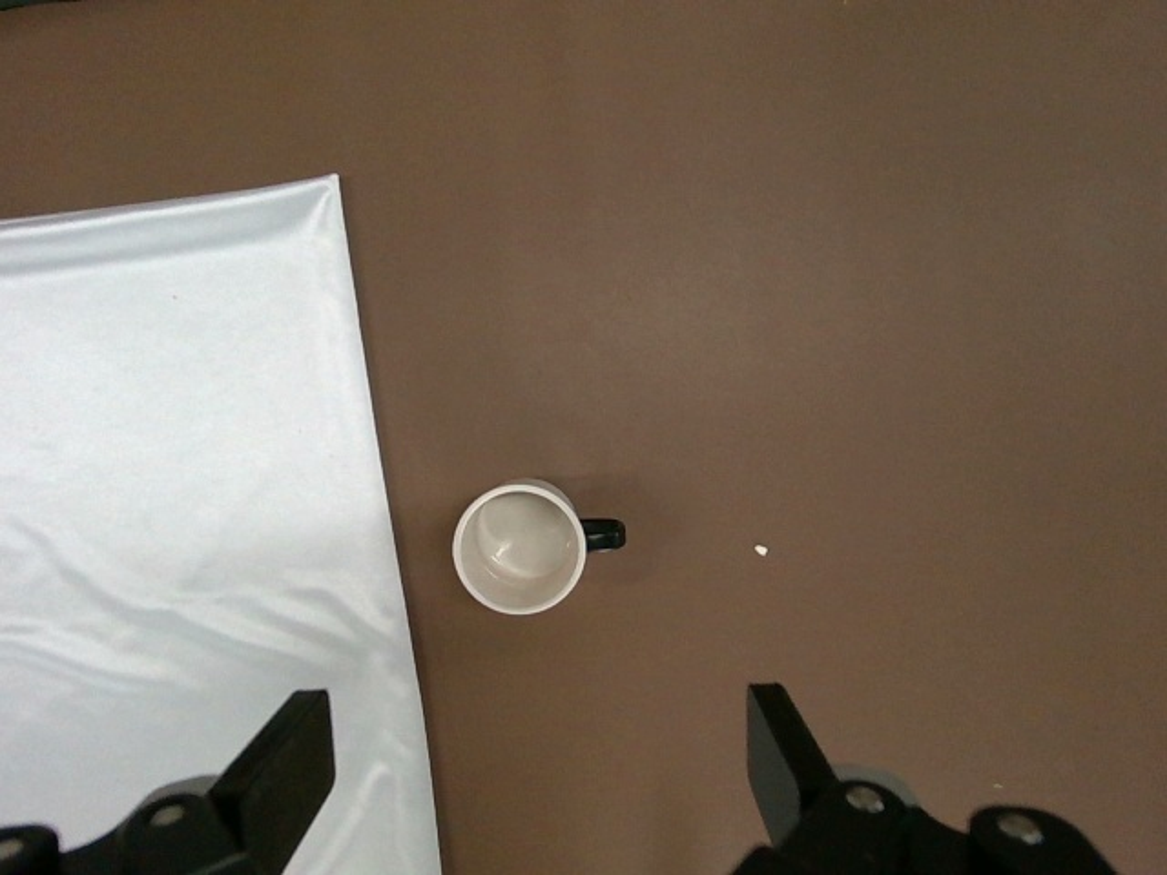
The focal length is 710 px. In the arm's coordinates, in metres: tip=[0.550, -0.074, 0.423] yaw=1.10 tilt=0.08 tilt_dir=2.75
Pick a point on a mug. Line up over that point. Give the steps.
Mug: at (524, 545)
Going straight down, the gripper lands at: (572, 499)
Error right in the image ≈ -0.041 m
Error up in the image ≈ -0.045 m
Image right, in the arm's axes = (cos(yaw), sin(yaw)) = (cos(1.10), sin(1.10)) = (0.454, 0.891)
Image up, in the arm's axes = (-sin(yaw), cos(yaw)) = (-0.891, 0.454)
Move = error right · image right + error up · image up = -0.041 · (0.454, 0.891) + (-0.045) · (-0.891, 0.454) = (0.021, -0.057) m
Goal = tip + move = (0.550, -0.074) + (0.021, -0.057) = (0.571, -0.131) m
Distance to move = √(0.021² + (-0.057)²) = 0.061 m
Lined up to begin with (within 0.02 m)? 0.061 ≥ 0.02, so no
